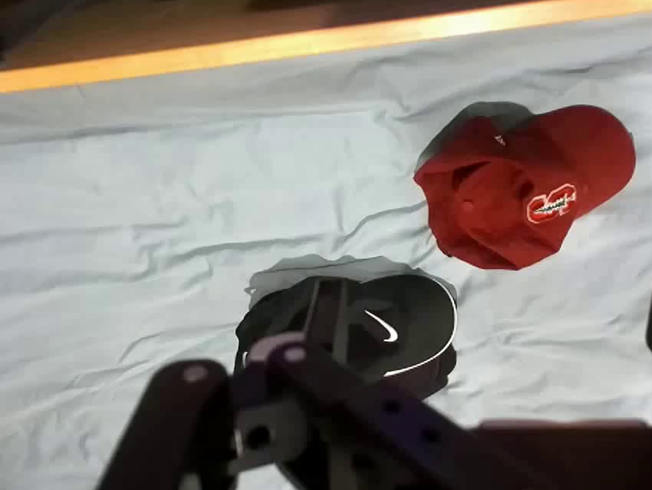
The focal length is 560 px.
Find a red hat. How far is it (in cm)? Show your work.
Location: (513, 182)
Edge pixels: (443, 251), (594, 106)
Size in pixels = √((594 − 443)² + (251 − 106)²) = 209 px
Physical size ≈ 23.1 cm
Distance from the camera = focal length × physical size ÷ size in pixels = 560 × 23.1 ÷ 209 = 61.9 cm
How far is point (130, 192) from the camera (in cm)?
73.5
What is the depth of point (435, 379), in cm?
85.8
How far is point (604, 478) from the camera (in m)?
0.085
